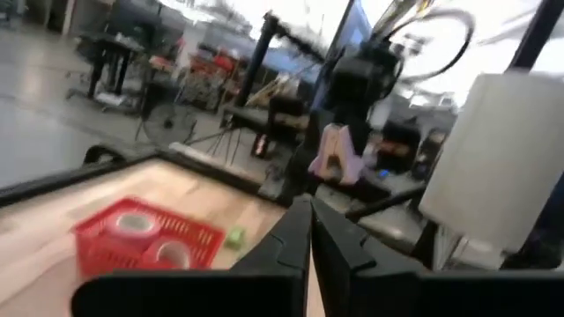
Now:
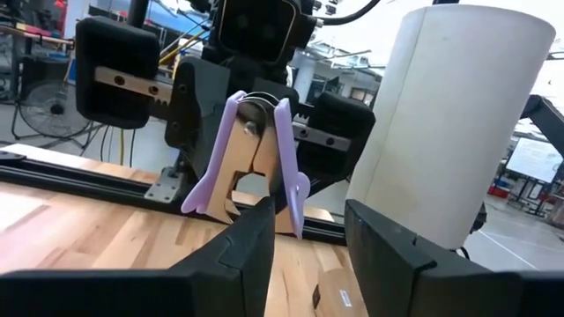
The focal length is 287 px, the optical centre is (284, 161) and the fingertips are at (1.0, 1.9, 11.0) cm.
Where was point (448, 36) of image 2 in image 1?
[509, 97]
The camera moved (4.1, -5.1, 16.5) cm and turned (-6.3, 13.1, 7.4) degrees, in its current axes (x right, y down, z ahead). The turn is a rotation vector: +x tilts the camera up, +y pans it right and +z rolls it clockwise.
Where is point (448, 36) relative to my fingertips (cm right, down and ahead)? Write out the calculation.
Same point in image 1: (509, 97)
Lens distortion: small
With the camera's turn undone = (509, 97) rotated by (6.3, -13.1, -7.4) degrees = (413, 52)
Parallax in x = 413 - 448 = -35 px
Pixels from centre = 413 - 284 = 129 px
Depth = (focal length · move right - pixels from centre · move ahead) / parallax = (287 · 4.1 - 129 · 16.5) / (-35) = (1176.7 - 2128.5) / (-35) = -951.8 / (-35) = 27.2 cm
Right of the camera ≈ 15.8 cm
Down from the camera ≈ -12.0 cm
From the fingertips = (right, down, depth) - fingertips = (15.8, -12.0, 27.2) - (1.0, 1.9, 11.0) = (14.8, -13.9, 16.2) cm
Would closing now pinch that exact spot? no
